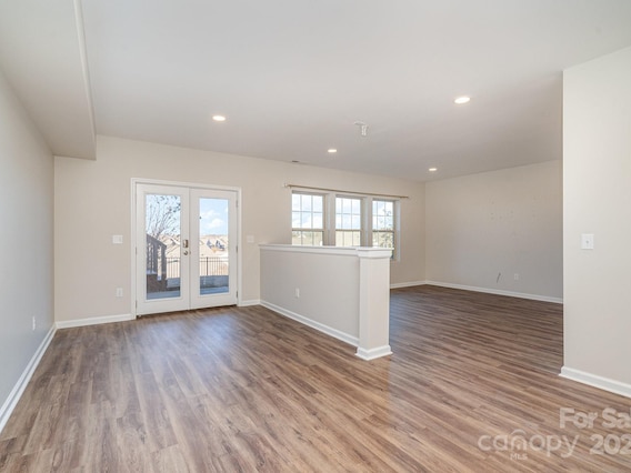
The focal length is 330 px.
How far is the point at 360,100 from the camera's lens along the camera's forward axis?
10.5 ft

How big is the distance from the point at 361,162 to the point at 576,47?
377 cm

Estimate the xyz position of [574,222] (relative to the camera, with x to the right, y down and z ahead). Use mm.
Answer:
(2048, -110, 2557)

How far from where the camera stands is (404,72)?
2653mm

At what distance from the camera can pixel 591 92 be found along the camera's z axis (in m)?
2.48

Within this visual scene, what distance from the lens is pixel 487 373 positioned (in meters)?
2.72

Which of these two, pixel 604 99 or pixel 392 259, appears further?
pixel 392 259

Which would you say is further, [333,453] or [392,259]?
[392,259]

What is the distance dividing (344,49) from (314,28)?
312 mm

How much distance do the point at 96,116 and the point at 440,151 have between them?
4613 millimetres

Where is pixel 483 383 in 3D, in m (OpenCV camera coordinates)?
(1.31, 1.15, 2.53)

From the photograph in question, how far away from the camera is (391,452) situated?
172 centimetres

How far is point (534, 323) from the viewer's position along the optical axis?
14.1 feet

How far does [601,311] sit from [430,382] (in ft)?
4.52

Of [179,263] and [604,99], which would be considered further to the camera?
[179,263]

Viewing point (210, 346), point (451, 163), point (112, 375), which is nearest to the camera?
point (112, 375)

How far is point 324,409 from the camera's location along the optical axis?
85.3 inches

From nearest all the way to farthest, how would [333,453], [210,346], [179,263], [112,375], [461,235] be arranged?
[333,453] < [112,375] < [210,346] < [179,263] < [461,235]

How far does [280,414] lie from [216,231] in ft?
11.7

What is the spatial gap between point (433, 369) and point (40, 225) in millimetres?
4022

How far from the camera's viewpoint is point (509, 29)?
2088 millimetres

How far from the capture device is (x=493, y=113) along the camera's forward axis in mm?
3540

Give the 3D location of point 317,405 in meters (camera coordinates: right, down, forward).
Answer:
(0.01, 1.15, 2.21)
